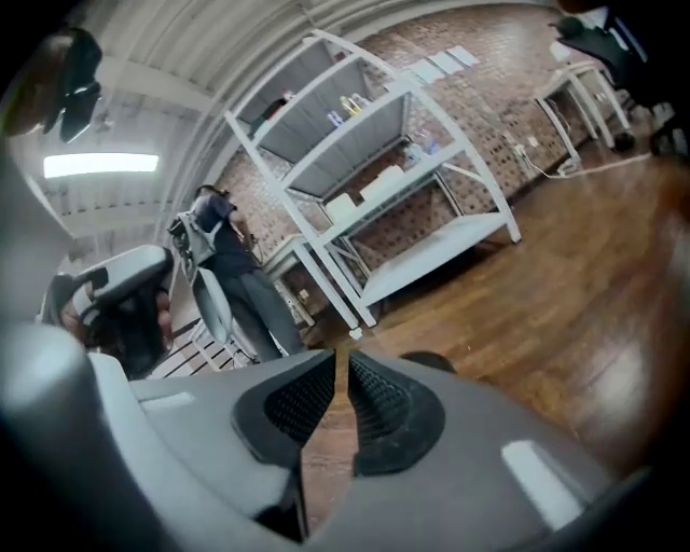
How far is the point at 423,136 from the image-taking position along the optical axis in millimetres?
671

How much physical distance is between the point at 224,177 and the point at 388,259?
2314 mm

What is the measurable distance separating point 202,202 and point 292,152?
82.7 cm

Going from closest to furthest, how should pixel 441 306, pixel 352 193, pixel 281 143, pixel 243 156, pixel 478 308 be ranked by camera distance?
pixel 478 308, pixel 441 306, pixel 281 143, pixel 352 193, pixel 243 156

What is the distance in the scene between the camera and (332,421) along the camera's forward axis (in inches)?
18.18

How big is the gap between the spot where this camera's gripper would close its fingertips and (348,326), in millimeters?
1092

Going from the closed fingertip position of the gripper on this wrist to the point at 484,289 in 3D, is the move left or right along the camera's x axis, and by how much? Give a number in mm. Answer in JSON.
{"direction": "right", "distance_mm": 584}

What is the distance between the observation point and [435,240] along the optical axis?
992mm

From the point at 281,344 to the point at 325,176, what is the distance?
119.7 cm

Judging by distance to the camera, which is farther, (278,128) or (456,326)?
(278,128)

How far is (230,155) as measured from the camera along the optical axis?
1.591 m

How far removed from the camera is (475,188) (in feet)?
3.319

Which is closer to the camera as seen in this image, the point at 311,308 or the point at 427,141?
the point at 427,141

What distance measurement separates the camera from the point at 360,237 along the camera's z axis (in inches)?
56.04

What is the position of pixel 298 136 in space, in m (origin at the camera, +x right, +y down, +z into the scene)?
(-0.358, -1.068, 1.025)

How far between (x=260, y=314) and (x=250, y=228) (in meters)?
1.299

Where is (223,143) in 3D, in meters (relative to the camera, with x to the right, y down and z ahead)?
(-1.642, -1.768, 1.565)

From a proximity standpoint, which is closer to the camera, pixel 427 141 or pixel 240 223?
pixel 427 141

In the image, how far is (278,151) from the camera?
105.5 centimetres

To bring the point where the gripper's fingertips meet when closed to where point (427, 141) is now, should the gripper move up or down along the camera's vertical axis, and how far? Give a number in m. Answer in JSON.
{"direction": "up", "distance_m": 0.751}

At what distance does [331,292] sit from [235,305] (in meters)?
0.631

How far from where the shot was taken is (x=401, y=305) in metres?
0.926

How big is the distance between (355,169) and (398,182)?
706mm

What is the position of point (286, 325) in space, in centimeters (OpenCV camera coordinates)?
(-35.6, 31.9, 94.8)

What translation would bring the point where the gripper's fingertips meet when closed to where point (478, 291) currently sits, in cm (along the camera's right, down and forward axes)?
(56.7, 2.3, 46.1)

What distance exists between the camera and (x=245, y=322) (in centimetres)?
95.5

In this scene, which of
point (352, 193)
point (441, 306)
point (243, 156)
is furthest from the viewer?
point (243, 156)
